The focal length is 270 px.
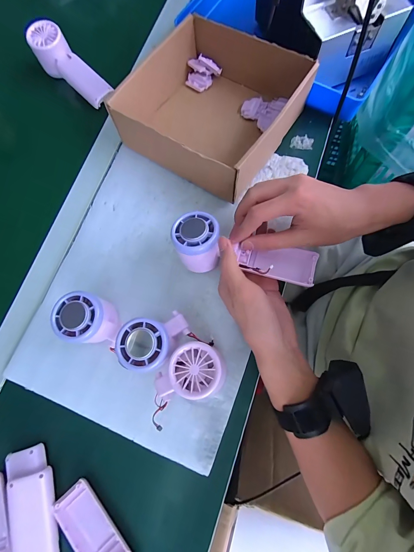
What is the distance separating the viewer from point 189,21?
391 millimetres

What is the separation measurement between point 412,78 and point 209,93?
0.29 metres

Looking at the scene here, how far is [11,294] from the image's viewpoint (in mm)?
791

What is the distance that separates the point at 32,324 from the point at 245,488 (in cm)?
36.2

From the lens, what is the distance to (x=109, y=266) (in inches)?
14.20

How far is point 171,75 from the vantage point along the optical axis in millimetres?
417

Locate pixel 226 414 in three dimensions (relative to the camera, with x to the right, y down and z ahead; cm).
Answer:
(2.2, 15.5, 30.6)

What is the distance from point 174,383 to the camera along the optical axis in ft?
0.88

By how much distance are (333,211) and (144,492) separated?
0.40 m

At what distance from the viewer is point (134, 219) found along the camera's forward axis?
1.247 feet

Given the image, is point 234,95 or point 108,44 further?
point 108,44

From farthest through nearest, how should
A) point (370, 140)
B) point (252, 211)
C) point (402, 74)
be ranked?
point (370, 140) → point (402, 74) → point (252, 211)

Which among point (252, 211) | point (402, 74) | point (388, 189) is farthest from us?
point (402, 74)

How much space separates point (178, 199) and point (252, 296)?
191 millimetres

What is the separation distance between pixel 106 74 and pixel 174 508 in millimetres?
1407

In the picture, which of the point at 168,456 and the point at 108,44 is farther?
the point at 108,44

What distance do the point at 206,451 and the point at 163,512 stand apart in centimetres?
13.3

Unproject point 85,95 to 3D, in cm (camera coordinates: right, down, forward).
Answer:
(-19.6, -29.2, 44.1)

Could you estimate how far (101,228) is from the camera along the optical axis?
0.38 meters

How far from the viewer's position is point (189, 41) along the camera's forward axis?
40.8 cm

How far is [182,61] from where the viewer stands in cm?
42.1

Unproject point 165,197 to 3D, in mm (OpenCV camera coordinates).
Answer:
(-58, -112, 387)

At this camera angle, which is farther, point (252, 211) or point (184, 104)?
point (184, 104)
